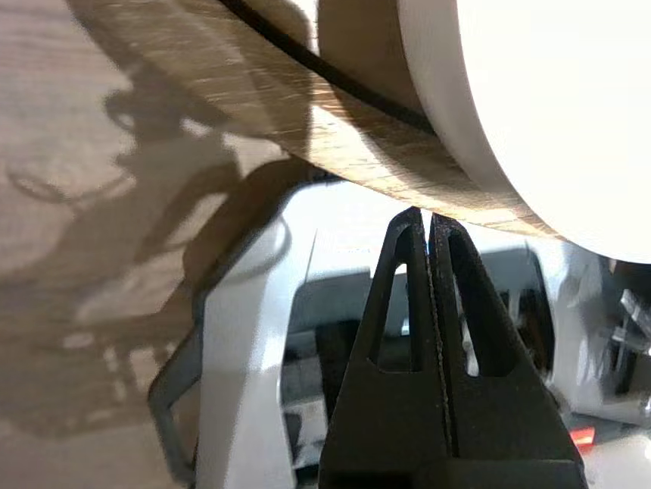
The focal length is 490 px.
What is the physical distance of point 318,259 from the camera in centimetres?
50.1

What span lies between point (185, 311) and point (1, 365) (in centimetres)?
27.2

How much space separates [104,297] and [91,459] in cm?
30.8

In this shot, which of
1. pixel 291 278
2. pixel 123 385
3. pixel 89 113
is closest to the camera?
pixel 291 278

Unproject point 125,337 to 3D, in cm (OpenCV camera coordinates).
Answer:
(-30.2, 14.2, 79.3)

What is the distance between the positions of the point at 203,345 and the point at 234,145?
0.987ft

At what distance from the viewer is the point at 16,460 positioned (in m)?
0.853

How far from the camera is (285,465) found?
570 millimetres

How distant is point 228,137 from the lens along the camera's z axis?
0.705m

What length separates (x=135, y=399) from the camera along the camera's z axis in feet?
2.745

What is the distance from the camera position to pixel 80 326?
776 mm

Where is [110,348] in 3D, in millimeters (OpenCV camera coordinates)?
(-326, 158, 796)

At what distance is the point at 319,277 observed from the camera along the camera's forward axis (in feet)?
1.674

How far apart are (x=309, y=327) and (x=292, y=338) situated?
23mm

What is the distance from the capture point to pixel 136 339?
0.797 m

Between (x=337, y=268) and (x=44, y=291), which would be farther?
(x=44, y=291)

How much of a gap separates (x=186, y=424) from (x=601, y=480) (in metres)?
0.447

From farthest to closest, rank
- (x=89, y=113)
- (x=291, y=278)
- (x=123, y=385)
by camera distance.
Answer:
1. (x=123, y=385)
2. (x=89, y=113)
3. (x=291, y=278)

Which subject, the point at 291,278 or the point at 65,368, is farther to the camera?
the point at 65,368

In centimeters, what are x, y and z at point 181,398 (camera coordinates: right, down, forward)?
(-15.9, 17.1, 57.2)

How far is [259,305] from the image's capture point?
0.511 meters

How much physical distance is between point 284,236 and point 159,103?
1.025ft

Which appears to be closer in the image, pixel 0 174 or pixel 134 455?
pixel 0 174
